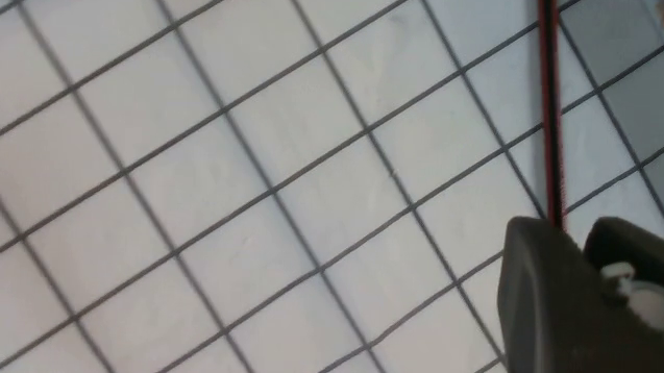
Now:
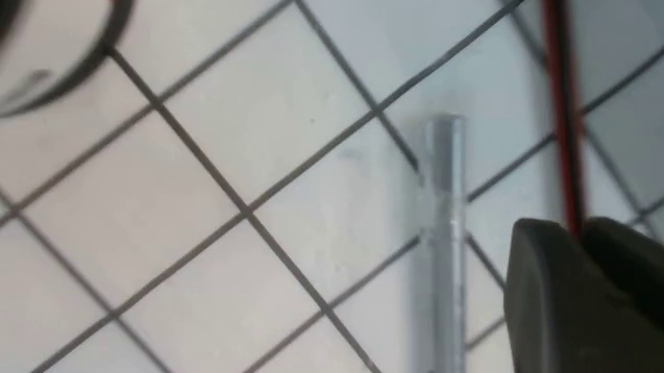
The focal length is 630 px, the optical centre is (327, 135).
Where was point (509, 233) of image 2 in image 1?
[500, 91]
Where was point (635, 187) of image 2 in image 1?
[593, 69]
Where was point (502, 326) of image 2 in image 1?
[490, 159]
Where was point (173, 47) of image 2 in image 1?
out of view
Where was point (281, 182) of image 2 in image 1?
[348, 33]
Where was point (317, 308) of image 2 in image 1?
[361, 128]
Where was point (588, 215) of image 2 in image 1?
[558, 85]
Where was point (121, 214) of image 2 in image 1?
[241, 39]
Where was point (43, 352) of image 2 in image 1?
[176, 129]
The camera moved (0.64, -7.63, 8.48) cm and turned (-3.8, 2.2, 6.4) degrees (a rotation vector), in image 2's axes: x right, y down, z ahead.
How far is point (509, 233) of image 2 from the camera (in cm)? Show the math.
In image 1: (500, 91)
Lens distortion: small
With the camera's turn undone = (500, 91) rotated by (3.8, -2.2, -6.4) degrees = (467, 32)
Parallax in y = 32 - 233 = -201 px
Pixels from centre = 32 - 135 = -103 px
Depth = (focal length × move down - pixels from centre × move ahead) / parallax = (630 × (-7.63) - (-103) × 8.48) / (-201) = (-4806.9 - (-873.44)) / (-201) = -3933.46 / (-201) = 19.6 cm
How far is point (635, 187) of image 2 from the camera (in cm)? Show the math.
In image 1: (593, 69)
Lens distortion: small
With the camera's turn undone = (593, 69) rotated by (3.8, -2.2, -6.4) degrees = (556, 0)
Parallax in y = 0 - 187 = -187 px
Pixels from centre = 0 - 135 = -135 px
Depth = (focal length × move down - pixels from centre × move ahead) / parallax = (630 × (-7.63) - (-135) × 8.48) / (-187) = (-4806.9 - (-1144.8)) / (-187) = -3662.1 / (-187) = 19.6 cm
